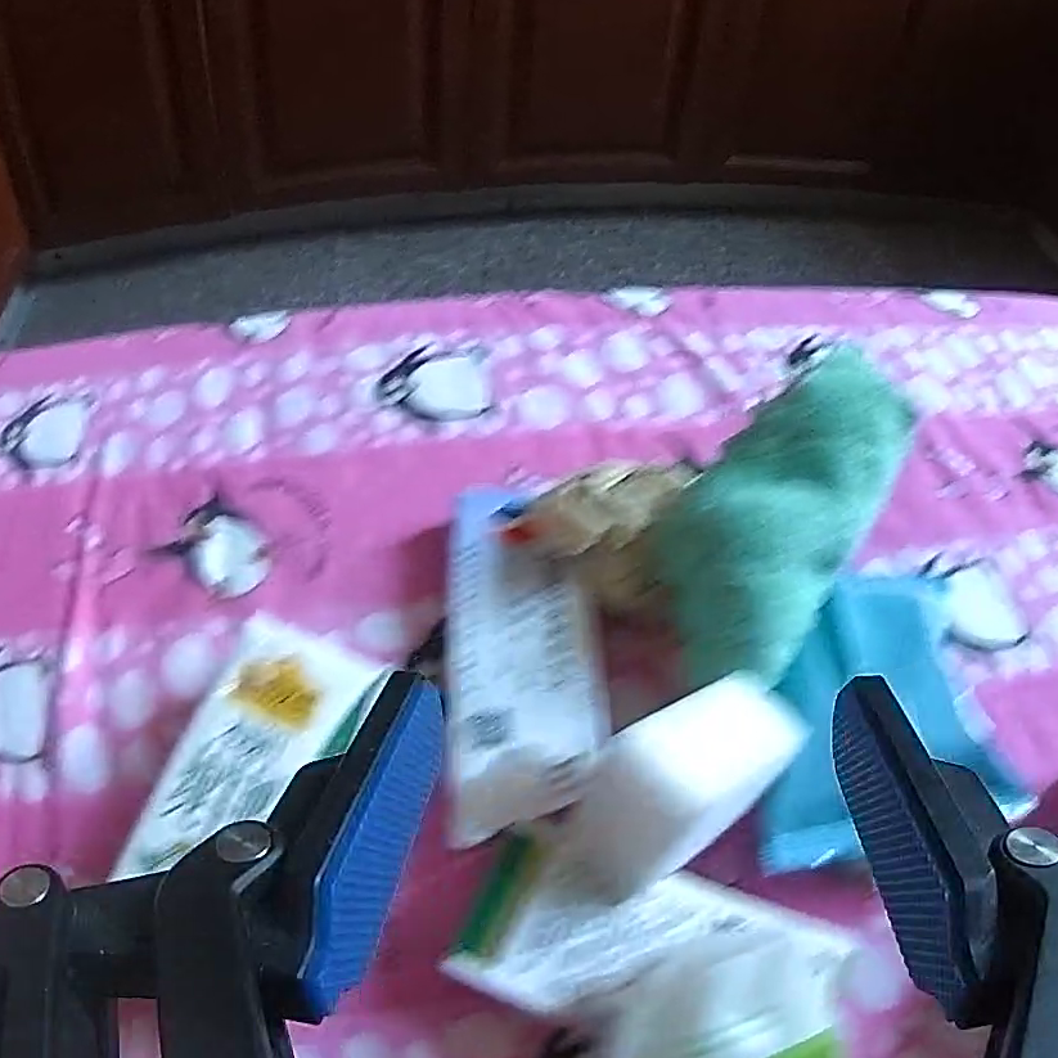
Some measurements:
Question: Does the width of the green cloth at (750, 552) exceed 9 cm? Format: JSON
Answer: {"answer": false}

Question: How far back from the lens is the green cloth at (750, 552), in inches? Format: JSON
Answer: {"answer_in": 9.1}

